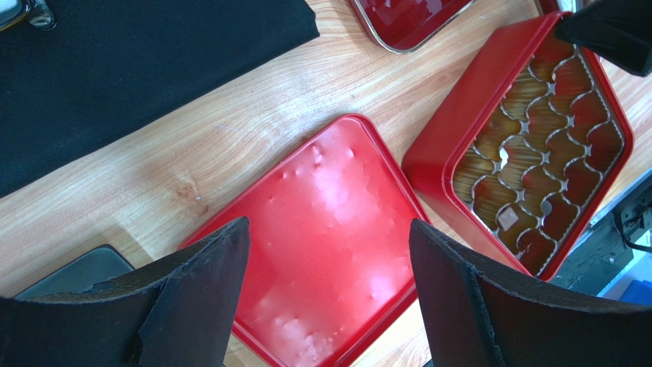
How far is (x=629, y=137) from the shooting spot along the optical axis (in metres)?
0.326

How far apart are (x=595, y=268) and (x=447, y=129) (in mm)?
357

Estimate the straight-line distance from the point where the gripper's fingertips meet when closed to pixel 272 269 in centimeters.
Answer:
13.2

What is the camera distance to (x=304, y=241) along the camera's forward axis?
10.67 inches

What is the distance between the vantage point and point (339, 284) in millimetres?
292

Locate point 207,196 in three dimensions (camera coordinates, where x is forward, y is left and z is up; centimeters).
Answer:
(23.5, 8.7, -0.7)

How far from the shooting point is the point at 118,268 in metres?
0.199

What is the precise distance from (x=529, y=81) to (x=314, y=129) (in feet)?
0.645

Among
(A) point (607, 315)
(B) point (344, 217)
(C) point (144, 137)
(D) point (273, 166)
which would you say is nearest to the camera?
(A) point (607, 315)

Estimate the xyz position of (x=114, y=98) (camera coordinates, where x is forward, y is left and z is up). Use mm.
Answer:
(191, 126, 52)

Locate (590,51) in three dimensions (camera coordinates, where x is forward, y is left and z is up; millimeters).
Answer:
(280, -223, 116)

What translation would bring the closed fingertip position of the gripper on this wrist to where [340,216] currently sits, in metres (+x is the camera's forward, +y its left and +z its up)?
(0.130, -0.009, -0.006)

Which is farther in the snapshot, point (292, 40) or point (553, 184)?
point (553, 184)

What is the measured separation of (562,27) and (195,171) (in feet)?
1.000

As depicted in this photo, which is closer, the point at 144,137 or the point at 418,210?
the point at 144,137

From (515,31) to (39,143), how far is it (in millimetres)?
358

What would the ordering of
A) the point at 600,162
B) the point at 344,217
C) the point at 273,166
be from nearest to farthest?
the point at 273,166 < the point at 344,217 < the point at 600,162

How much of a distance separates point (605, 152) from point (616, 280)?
264mm

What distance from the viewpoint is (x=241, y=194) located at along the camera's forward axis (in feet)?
0.782

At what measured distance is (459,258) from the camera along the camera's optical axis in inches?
3.75

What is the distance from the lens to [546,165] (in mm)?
317

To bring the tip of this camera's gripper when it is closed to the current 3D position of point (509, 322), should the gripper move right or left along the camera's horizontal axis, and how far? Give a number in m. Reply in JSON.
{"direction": "right", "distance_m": 0.036}

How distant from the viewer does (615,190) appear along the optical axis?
439mm

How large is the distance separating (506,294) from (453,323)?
0.103ft

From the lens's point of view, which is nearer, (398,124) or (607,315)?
(607,315)

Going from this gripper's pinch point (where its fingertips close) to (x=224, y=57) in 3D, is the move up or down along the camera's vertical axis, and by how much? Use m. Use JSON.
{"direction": "up", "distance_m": 0.101}

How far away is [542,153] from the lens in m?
0.309
